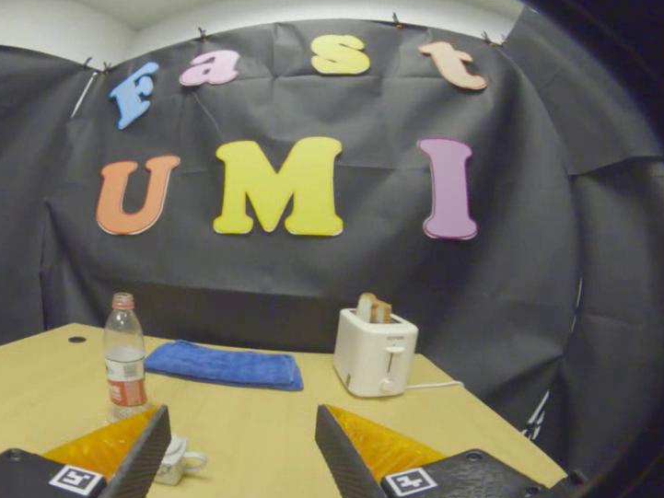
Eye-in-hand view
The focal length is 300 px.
Q: does the bottle located at (126, 366) sit closer to the lens than the small white teapot located at (182, 463) does
Reply YES or NO.
A: NO.
Q: what is distance of pixel (299, 337) to the camera
Tell me briefly.
A: About 0.760 m.
Q: Work out which of pixel (122, 477) and pixel (254, 289) is closer to the camera. Answer in a sentence.
A: Pixel (122, 477) is closest.
Q: What is the distance between the camera and pixel (368, 80)? Answer in a sentence.
A: I'd estimate 0.837 m.
Q: What depth would a depth sensor at the camera report for pixel (445, 143)? Tell me briefly.
A: 0.734 m, roughly.
